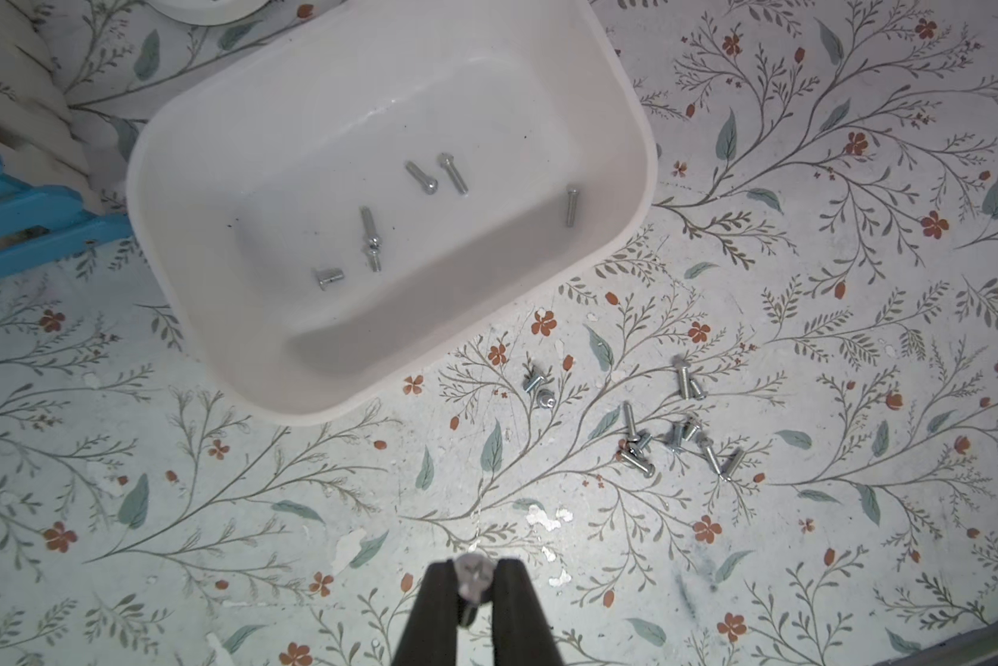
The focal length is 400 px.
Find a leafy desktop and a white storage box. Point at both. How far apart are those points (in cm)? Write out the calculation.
Leafy desktop: pixel (249, 495), depth ≈ 25.3 cm
White storage box: pixel (637, 124), depth ≈ 20.4 cm
Offset across the image ≈ 29.7 cm
Depth offset = 25.3 − 20.4 = 4.9 cm
Total distance = √(offset across the image² + depth offset²) = √(29.7² + 4.9²) = 30.1 cm
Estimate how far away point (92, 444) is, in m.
0.25
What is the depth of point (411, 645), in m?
0.06
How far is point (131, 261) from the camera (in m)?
0.25
